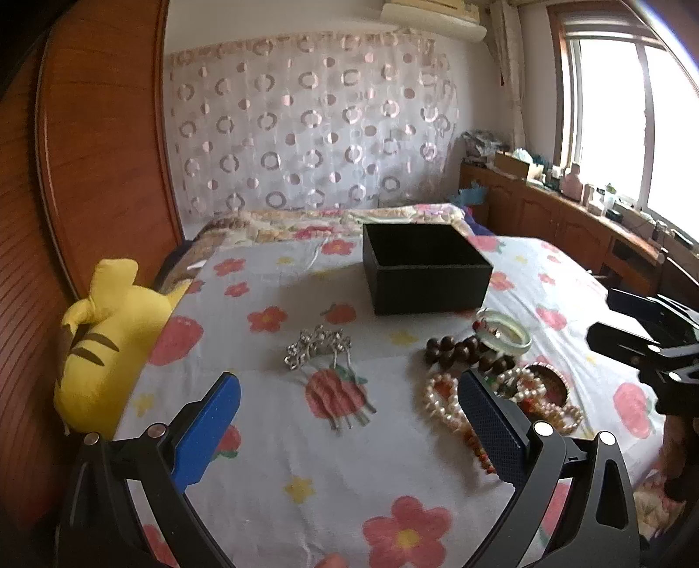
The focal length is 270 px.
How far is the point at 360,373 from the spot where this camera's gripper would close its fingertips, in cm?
9.3

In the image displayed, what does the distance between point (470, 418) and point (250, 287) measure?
0.989 ft

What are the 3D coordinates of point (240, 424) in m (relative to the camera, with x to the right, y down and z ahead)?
(-0.083, 0.096, 0.176)

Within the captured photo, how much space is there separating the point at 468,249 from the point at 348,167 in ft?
6.192

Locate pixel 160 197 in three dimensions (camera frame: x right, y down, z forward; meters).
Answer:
(-0.810, -0.431, 0.888)

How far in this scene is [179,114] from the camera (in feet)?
4.523

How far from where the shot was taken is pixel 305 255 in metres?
0.398

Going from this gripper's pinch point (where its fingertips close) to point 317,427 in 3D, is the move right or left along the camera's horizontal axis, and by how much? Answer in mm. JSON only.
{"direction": "left", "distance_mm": 22}

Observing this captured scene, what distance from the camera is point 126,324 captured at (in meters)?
0.415

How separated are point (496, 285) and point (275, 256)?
32.5 cm

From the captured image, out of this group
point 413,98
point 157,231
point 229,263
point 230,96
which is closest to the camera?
point 229,263

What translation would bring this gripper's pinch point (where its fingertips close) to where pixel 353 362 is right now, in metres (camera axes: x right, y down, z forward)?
(0.004, 0.022, 0.098)

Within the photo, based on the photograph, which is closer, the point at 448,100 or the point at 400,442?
the point at 400,442

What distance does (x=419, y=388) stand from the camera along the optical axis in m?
0.204

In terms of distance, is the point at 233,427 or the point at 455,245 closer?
the point at 233,427

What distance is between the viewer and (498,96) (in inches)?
62.07

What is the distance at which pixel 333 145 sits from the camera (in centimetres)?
180.3

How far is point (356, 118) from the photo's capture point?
169.7cm

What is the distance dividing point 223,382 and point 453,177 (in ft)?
7.966

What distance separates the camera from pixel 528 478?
4.3 cm

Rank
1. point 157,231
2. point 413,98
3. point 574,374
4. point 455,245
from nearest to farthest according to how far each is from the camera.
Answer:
point 574,374, point 455,245, point 157,231, point 413,98

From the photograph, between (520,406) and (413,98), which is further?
(413,98)

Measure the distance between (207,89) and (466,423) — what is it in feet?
7.545

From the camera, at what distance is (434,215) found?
1.314m

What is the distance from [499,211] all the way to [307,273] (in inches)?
72.27

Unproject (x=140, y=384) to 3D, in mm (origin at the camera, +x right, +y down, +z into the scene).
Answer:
(-202, 85, 193)

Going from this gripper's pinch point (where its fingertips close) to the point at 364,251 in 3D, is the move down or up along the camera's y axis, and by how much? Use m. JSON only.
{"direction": "up", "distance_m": 0.095}
